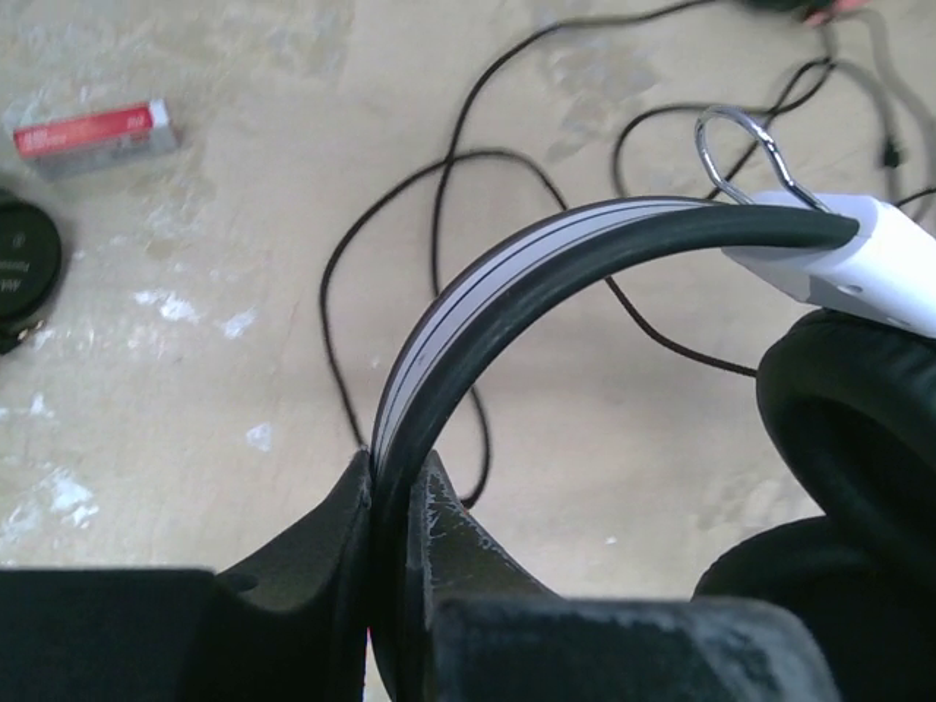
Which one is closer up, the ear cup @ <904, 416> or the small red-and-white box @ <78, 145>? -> Should be the ear cup.
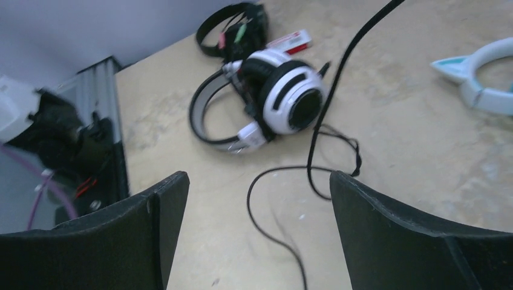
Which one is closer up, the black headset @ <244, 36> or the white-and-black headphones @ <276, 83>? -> Should be the white-and-black headphones.
